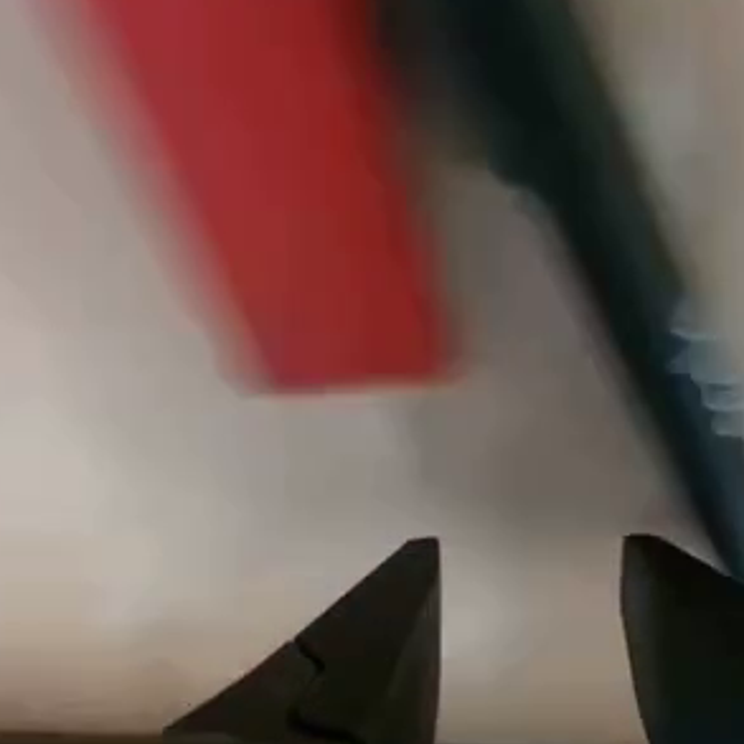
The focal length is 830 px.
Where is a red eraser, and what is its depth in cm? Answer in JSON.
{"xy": [239, 41], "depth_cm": 6.0}
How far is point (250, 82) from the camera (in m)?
0.062
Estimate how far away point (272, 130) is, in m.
0.065
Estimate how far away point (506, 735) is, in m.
0.156
